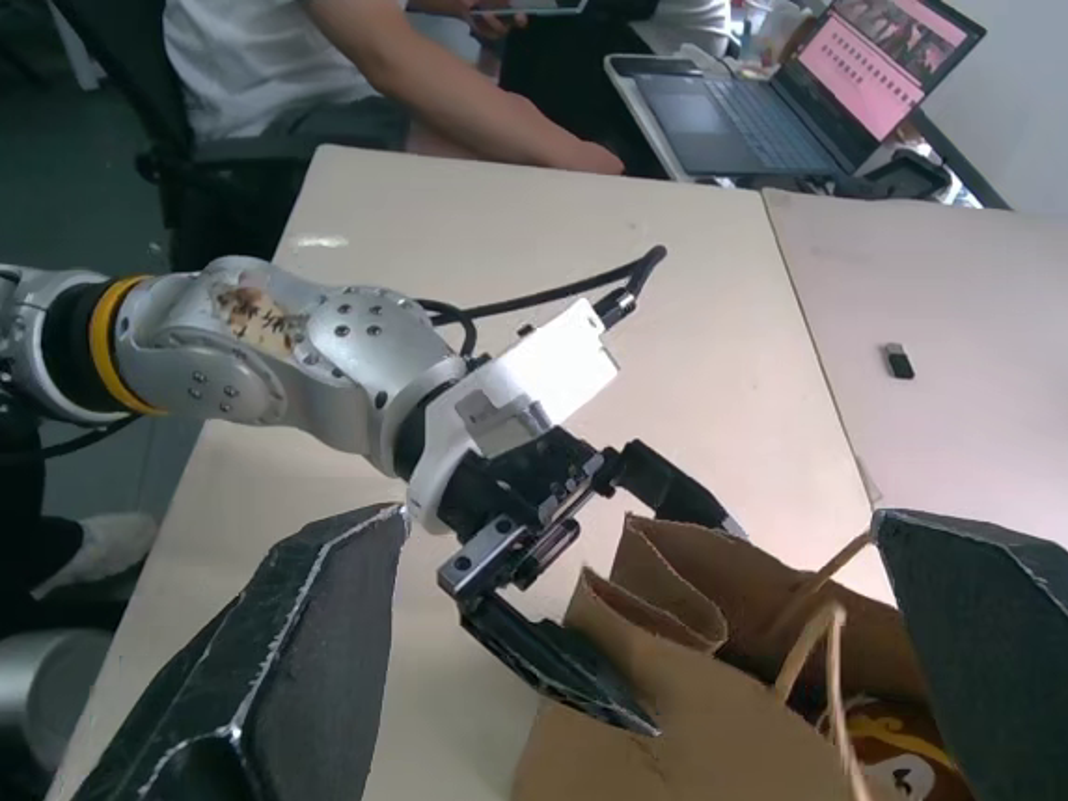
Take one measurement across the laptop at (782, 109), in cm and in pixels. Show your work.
Actual size: about 38.5 cm
Opposite edges: (673, 151), (983, 34)
Size in the image = sqrt((983 - 673)^2 + (151 - 34)^2) = 331 px
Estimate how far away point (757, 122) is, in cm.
102.7
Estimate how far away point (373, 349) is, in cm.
26.5
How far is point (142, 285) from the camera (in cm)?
29.9
